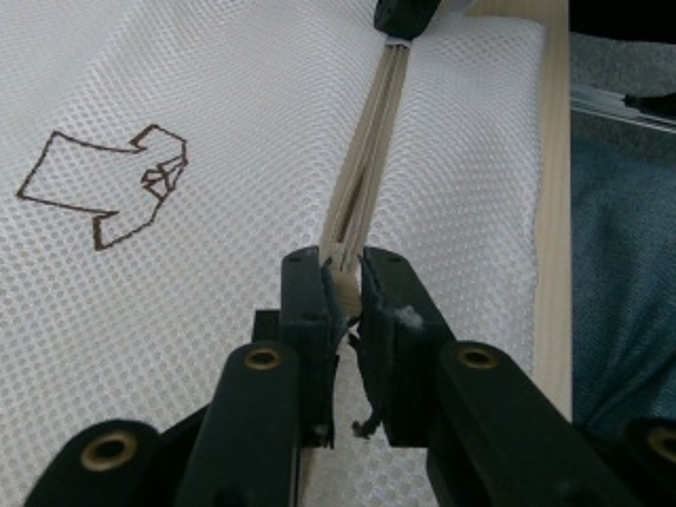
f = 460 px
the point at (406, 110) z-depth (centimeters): 20.4
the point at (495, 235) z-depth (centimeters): 18.5
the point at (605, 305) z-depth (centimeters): 25.4
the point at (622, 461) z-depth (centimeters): 5.9
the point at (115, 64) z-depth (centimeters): 20.3
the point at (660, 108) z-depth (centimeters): 113.2
